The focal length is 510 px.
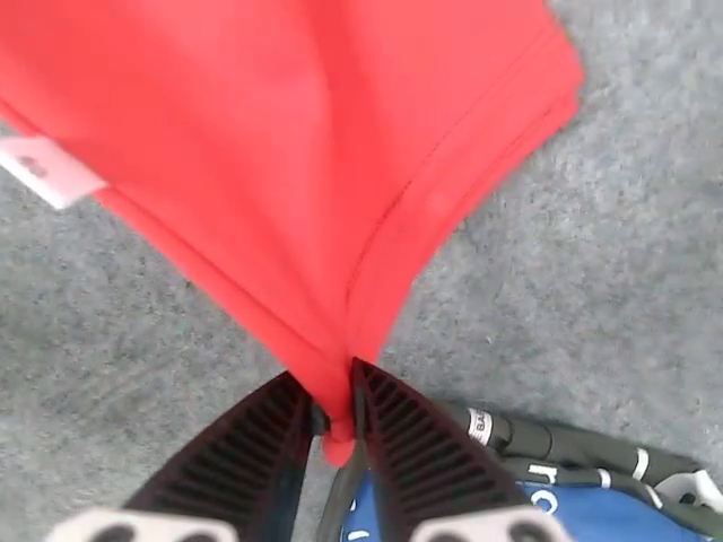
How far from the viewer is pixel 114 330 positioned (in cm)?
21.4

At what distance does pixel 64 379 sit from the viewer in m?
0.22

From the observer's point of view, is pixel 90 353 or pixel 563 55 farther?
pixel 90 353

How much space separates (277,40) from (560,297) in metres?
0.15

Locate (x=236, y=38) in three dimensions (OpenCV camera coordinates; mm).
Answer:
(-41, -71, 155)

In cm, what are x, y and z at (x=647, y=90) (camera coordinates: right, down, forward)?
(9.7, -6.4, 18.0)

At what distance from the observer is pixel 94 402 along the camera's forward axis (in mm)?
229

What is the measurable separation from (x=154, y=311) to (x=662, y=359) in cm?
22.1

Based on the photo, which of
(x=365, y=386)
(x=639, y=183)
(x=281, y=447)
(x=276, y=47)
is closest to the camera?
(x=281, y=447)

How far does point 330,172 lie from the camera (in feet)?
0.54

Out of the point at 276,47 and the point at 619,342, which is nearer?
the point at 276,47

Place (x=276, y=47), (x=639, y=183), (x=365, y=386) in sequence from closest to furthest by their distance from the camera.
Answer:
1. (x=365, y=386)
2. (x=276, y=47)
3. (x=639, y=183)

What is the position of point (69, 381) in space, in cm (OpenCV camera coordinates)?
(-13.2, 4.8, 22.5)

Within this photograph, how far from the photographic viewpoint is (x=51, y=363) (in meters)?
0.22

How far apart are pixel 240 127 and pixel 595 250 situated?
143mm

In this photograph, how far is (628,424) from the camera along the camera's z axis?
9.52 inches

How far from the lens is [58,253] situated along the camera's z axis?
0.656ft

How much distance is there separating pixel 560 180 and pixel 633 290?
2.37 inches

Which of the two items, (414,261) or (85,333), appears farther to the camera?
(85,333)

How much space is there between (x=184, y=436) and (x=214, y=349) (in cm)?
5.0

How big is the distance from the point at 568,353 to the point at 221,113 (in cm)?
17.1

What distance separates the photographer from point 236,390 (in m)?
0.23

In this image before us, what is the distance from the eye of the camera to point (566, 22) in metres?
0.17
